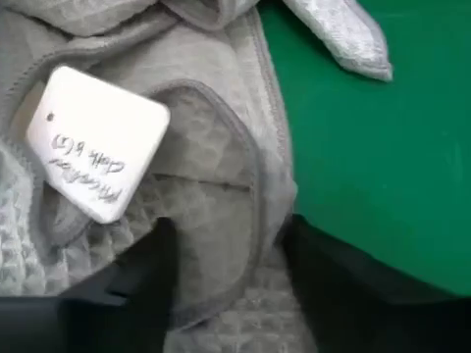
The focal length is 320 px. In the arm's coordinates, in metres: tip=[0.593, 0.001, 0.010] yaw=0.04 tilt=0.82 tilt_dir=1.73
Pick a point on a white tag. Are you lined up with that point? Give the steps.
White tag: pixel (95, 142)
Spot straight below the gripper: (230, 235)
Error right in the image: about -0.043 m
Error up in the image: about 0.027 m
Image right, in the arm's axes = (cos(yaw), sin(yaw)) = (cos(0.04), sin(0.04)) = (0.999, 0.040)
Image up, in the arm's axes = (-sin(yaw), cos(yaw)) = (-0.040, 0.999)
Move = error right * image right + error up * image up = -0.043 * (0.999, 0.040) + 0.027 * (-0.040, 0.999) = (-0.044, 0.025) m
New position = tip + move = (0.593, 0.001) + (-0.044, 0.025) = (0.549, 0.026) m
Distance to move = sqrt((-0.044)^2 + 0.025^2) = 0.051 m
Lined up (within 0.02 m)? 0.051 >= 0.02, so no
